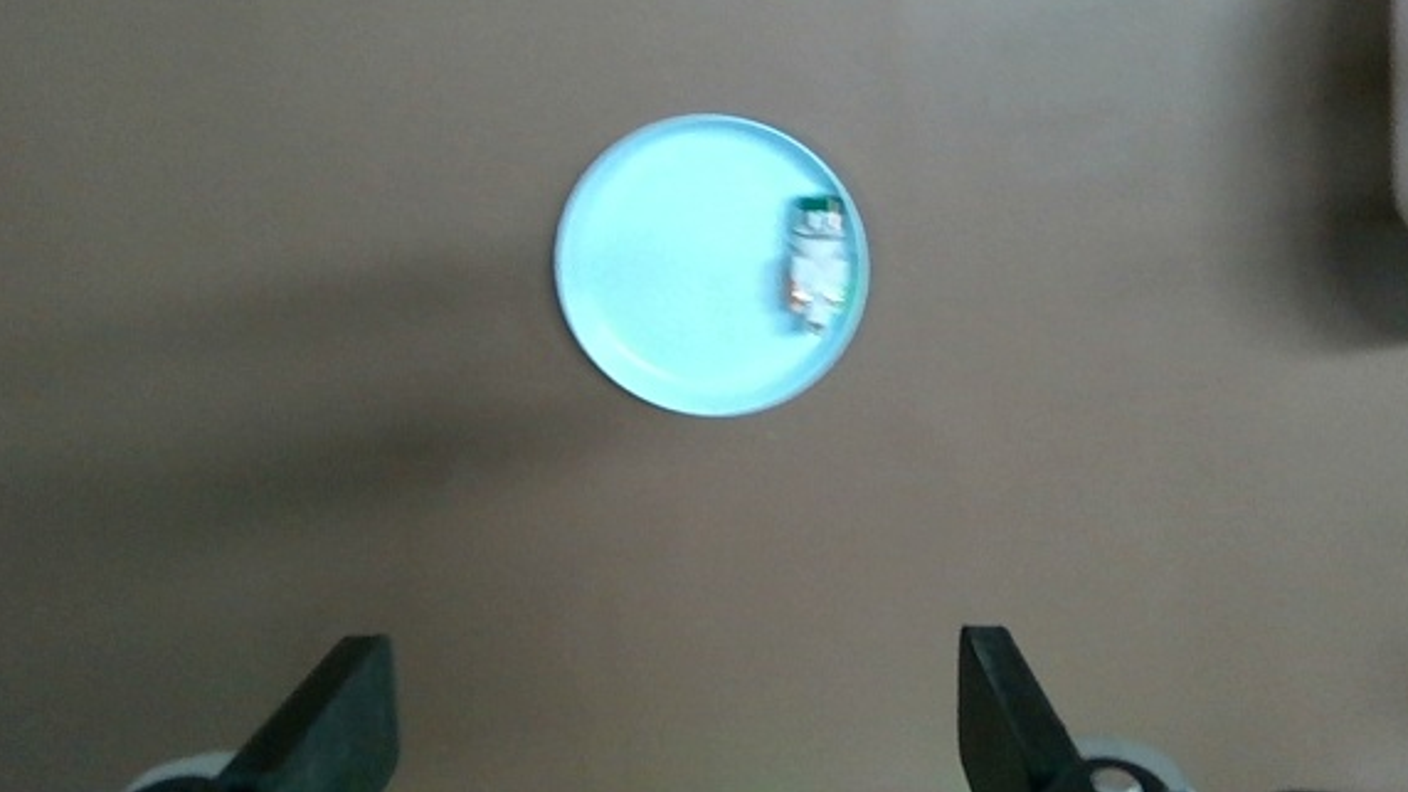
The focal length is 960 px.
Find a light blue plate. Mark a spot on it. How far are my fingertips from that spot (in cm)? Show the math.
Where the fingertips would meet: at (683, 653), depth ~ 16.4 cm
Light blue plate: at (671, 257), depth ~ 58.4 cm
Forward = object depth - fingertip depth = 58.4 - 16.4 = 42.0 cm
Right of the fingertips ~ -3.3 cm
Down from the fingertips ~ -8.3 cm
Distance = sqrt(forward**2 + right**2 + down**2) = sqrt(42.0**2 + (-3.3)**2 + (-8.3)**2) = 42.9 cm
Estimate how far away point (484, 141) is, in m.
0.570
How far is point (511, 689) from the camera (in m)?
0.664
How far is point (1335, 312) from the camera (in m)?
0.596
